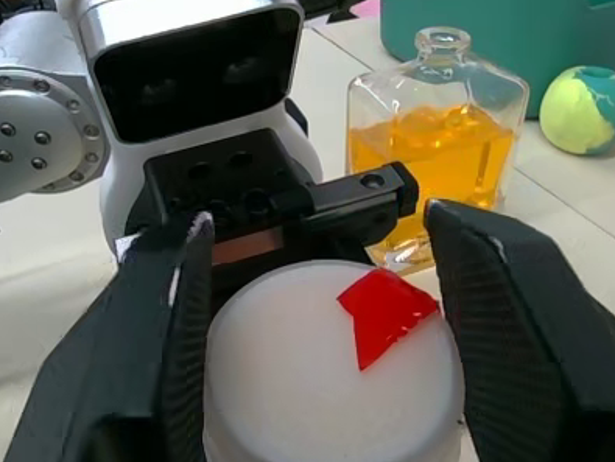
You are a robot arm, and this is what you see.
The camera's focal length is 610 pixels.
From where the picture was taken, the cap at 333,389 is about 8cm away.
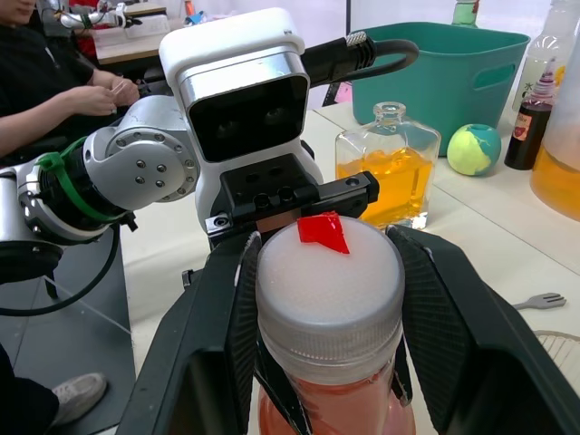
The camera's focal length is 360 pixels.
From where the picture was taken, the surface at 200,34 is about 11cm away.
